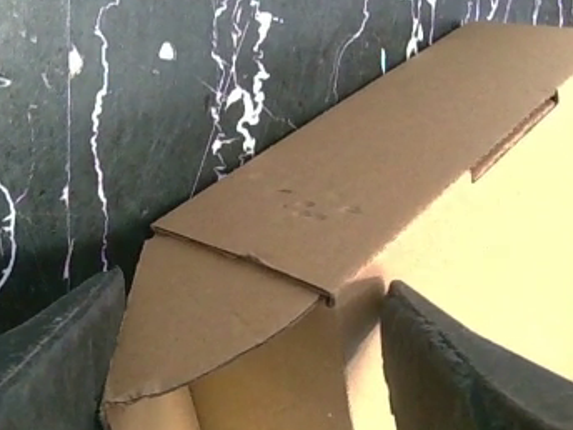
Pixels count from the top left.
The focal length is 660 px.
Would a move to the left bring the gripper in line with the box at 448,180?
no
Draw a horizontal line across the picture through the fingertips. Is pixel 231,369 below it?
yes
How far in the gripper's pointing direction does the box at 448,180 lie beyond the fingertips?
3 cm
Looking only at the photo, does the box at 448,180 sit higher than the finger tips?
yes
